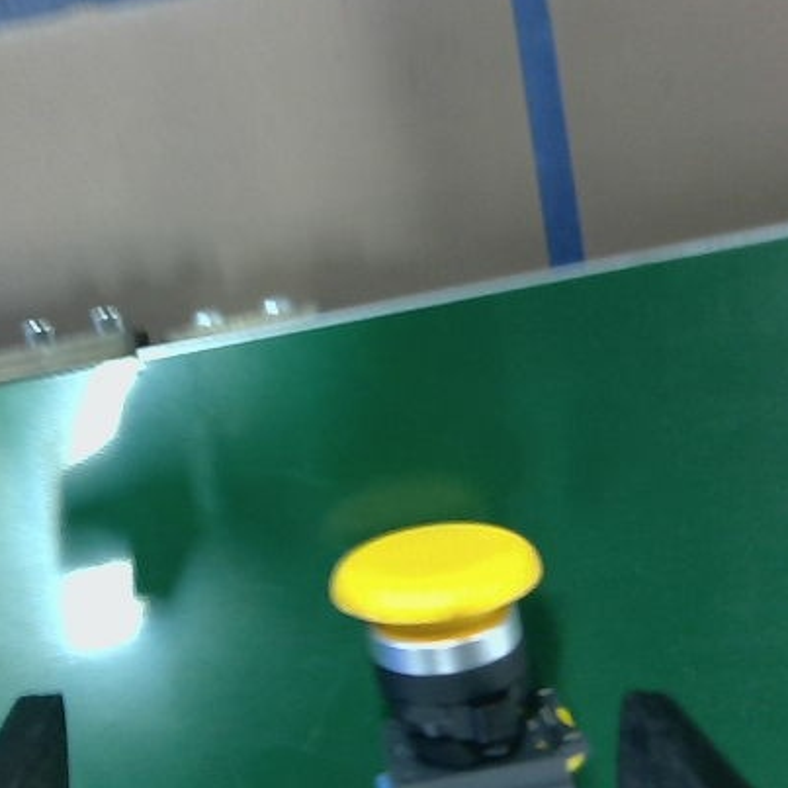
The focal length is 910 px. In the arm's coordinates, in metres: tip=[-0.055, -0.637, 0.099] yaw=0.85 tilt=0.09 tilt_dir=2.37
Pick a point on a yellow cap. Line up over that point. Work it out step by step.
Yellow cap: at (435, 579)
Where the gripper would land: (339, 649)
Gap right in the image ≈ 0.018 m
Gap up in the image ≈ 0.017 m
Image right, in the arm's axes = (cos(yaw), sin(yaw)) = (cos(0.85), sin(0.85)) = (0.660, 0.751)
Image up, in the arm's axes = (-sin(yaw), cos(yaw)) = (-0.751, 0.660)
Move = gap right * image right + gap up * image up = 0.018 * (0.660, 0.751) + 0.017 * (-0.751, 0.660) = (-0.001, 0.025) m
New position = tip + move = (-0.055, -0.637) + (-0.001, 0.025) = (-0.056, -0.612) m
Distance to move = sqrt((-0.001)^2 + 0.025^2) = 0.025 m
Lined up before moving (within 0.02 m)? 0.025 >= 0.02, so no
